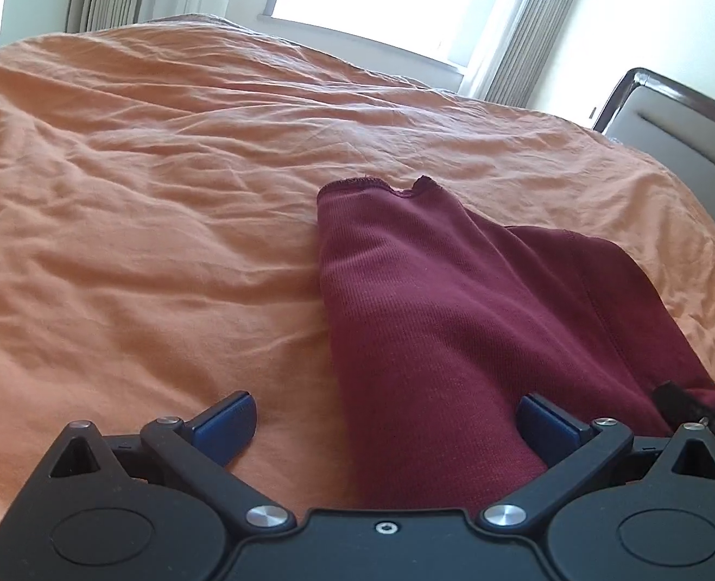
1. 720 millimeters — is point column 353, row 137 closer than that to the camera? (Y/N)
Y
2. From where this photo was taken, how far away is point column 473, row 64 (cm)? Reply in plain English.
Point column 473, row 64 sits 243.4 centimeters from the camera.
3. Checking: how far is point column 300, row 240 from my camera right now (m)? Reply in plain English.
Point column 300, row 240 has a depth from the camera of 0.235 meters.
